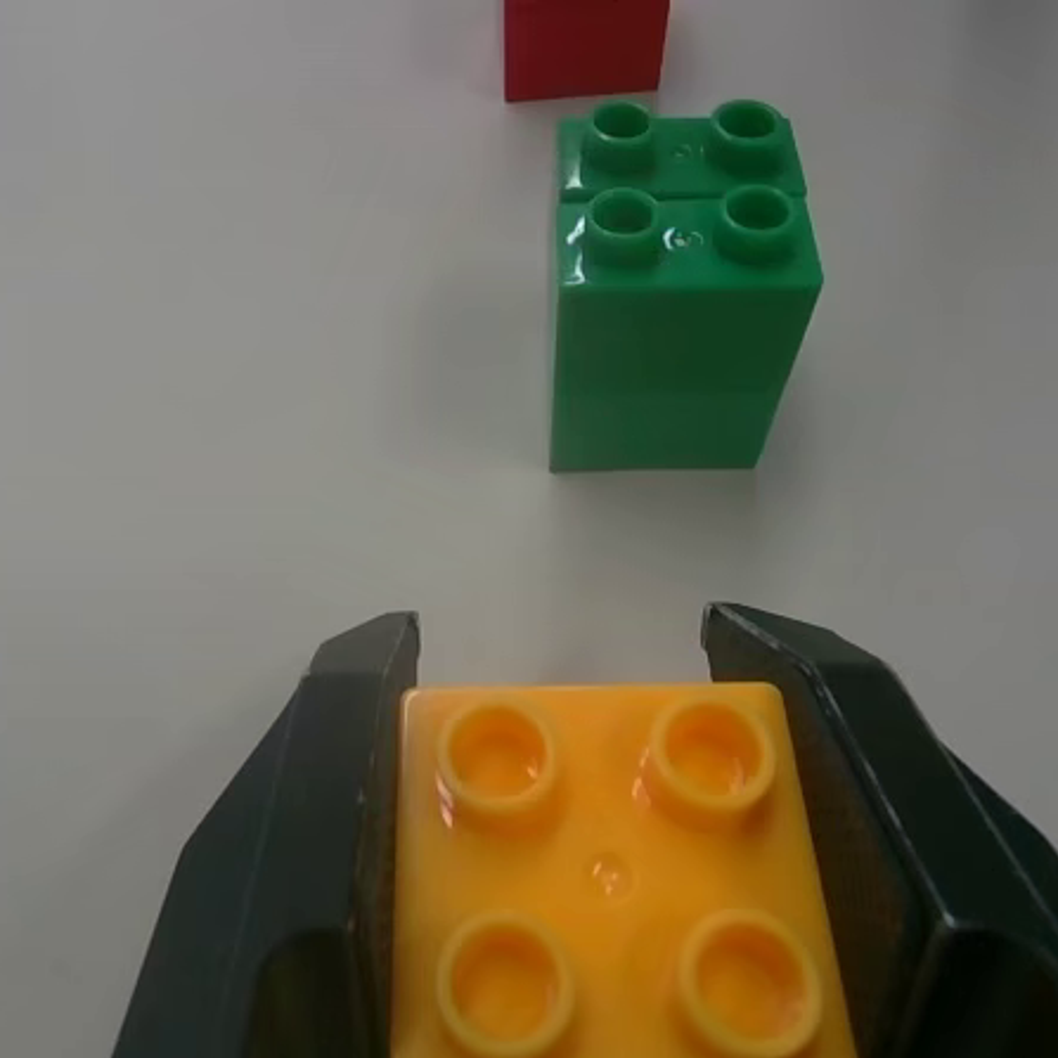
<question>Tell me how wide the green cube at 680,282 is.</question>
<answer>3.0 cm</answer>
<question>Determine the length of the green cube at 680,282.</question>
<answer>4.6 cm</answer>
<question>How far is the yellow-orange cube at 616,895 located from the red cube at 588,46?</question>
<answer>16.0 cm</answer>
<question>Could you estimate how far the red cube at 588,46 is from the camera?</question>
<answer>17.2 cm</answer>
